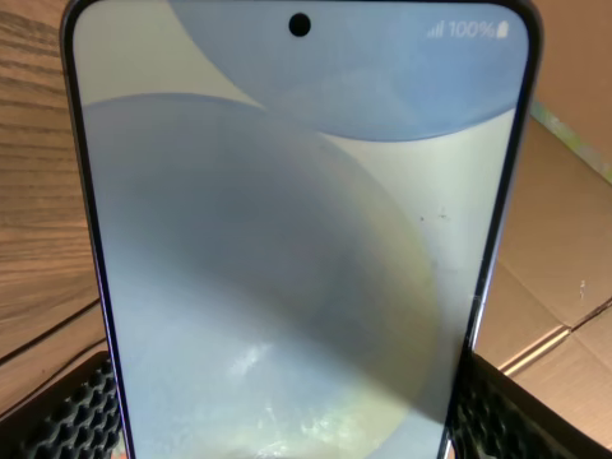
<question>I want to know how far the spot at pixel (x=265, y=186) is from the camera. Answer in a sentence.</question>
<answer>Looking through the camera, the spot at pixel (x=265, y=186) is about 7.0 centimetres away.</answer>
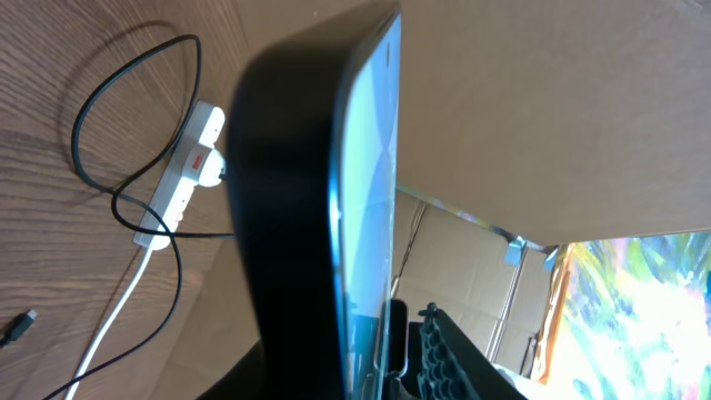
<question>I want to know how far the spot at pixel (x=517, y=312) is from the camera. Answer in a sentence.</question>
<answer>Looking through the camera, the spot at pixel (x=517, y=312) is about 95.6 centimetres away.</answer>
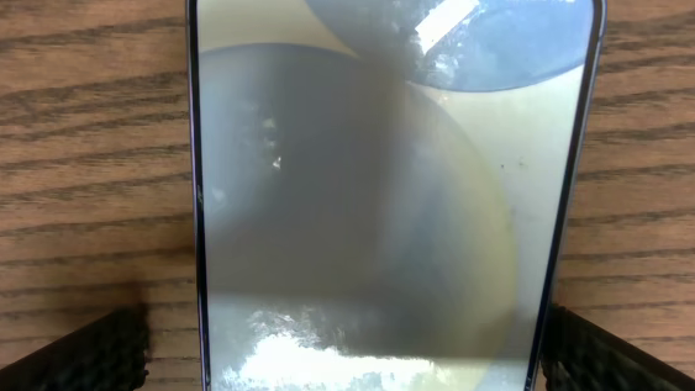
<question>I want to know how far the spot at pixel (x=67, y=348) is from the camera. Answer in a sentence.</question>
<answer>Looking through the camera, the spot at pixel (x=67, y=348) is about 7.1 centimetres away.</answer>
